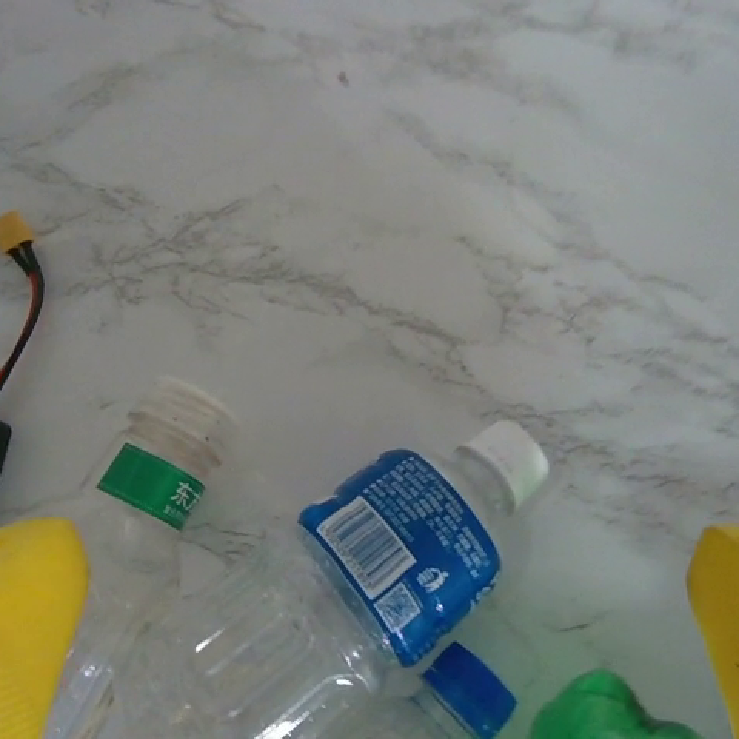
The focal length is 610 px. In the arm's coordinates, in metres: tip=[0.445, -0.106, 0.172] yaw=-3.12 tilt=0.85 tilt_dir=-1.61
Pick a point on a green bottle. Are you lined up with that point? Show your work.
Green bottle: at (607, 712)
Where the gripper would land, going straight down: (368, 564)
Error right in the image ≈ 0.079 m
Error up in the image ≈ -0.045 m
Image right, in the arm's axes = (cos(yaw), sin(yaw)) = (cos(-3.12), sin(-3.12)) = (-1.000, -0.022)
Image up, in the arm's axes = (-sin(yaw), cos(yaw)) = (0.022, -1.000)
Move = error right * image right + error up * image up = 0.079 * (-1.000, -0.022) + (-0.045) * (0.022, -1.000) = (-0.080, 0.043) m
New position = tip + move = (0.445, -0.106) + (-0.080, 0.043) = (0.365, -0.063) m
Length of the move = sqrt((-0.080)^2 + 0.043^2) = 0.091 m
Lined up (within 0.02 m)? 0.091 >= 0.02, so no
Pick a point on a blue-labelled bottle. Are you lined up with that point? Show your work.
Blue-labelled bottle: at (407, 539)
Where the gripper would land, going straight down: (368, 564)
Error right in the image ≈ 0.012 m
Error up in the image ≈ 0.008 m
Image right, in the arm's axes = (cos(yaw), sin(yaw)) = (cos(-3.12), sin(-3.12)) = (-1.000, -0.022)
Image up, in the arm's axes = (-sin(yaw), cos(yaw)) = (0.022, -1.000)
Move = error right * image right + error up * image up = 0.012 * (-1.000, -0.022) + 0.008 * (0.022, -1.000) = (-0.012, -0.008) m
New position = tip + move = (0.445, -0.106) + (-0.012, -0.008) = (0.433, -0.114) m
Length of the move = sqrt((-0.012)^2 + (-0.008)^2) = 0.014 m
Lined up (within 0.02 m)? 0.014 < 0.02, so yes
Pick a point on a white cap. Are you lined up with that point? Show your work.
White cap: at (507, 459)
Where the gripper would land, going straight down: (368, 564)
Error right in the image ≈ 0.052 m
Error up in the image ≈ 0.038 m
Image right, in the arm's axes = (cos(yaw), sin(yaw)) = (cos(-3.12), sin(-3.12)) = (-1.000, -0.022)
Image up, in the arm's axes = (-sin(yaw), cos(yaw)) = (0.022, -1.000)
Move = error right * image right + error up * image up = 0.052 * (-1.000, -0.022) + 0.038 * (0.022, -1.000) = (-0.051, -0.039) m
New position = tip + move = (0.445, -0.106) + (-0.051, -0.039) = (0.394, -0.145) m
Length of the move = sqrt((-0.051)^2 + (-0.039)^2) = 0.064 m
Lined up (within 0.02 m)? 0.064 >= 0.02, so no
